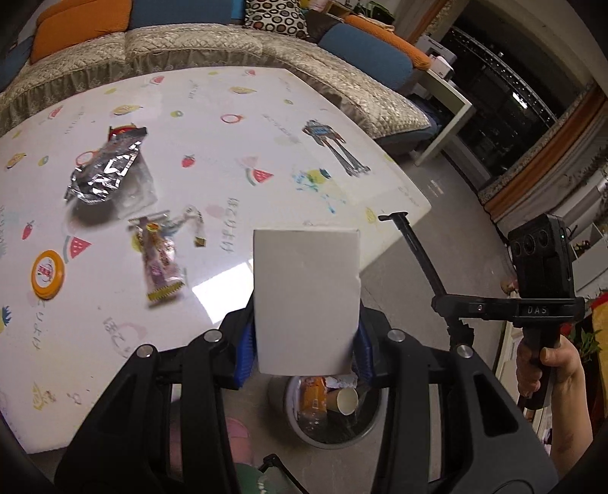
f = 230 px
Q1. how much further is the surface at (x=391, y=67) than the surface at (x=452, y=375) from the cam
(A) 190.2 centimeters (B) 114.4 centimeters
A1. (B) 114.4 centimeters

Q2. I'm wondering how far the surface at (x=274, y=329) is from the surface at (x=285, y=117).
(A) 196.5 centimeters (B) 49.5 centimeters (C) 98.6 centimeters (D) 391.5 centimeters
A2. (B) 49.5 centimeters

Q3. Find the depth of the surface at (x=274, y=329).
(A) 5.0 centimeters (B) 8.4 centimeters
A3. (B) 8.4 centimeters

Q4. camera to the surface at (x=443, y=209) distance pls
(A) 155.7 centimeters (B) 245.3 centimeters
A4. (A) 155.7 centimeters

